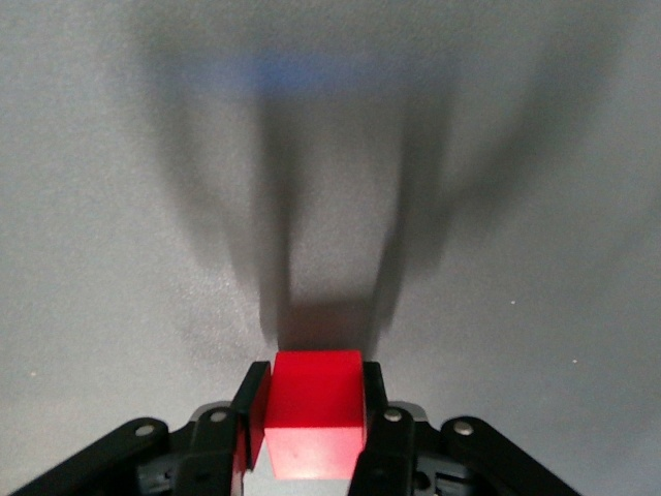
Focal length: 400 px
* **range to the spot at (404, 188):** 13.2 centimeters
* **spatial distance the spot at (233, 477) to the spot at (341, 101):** 10.2 centimeters
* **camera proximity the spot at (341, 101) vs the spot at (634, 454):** The spot at (341, 101)
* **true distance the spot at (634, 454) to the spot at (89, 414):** 31.2 centimeters
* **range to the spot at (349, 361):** 15.7 centimeters
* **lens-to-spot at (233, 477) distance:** 9.2 centimeters
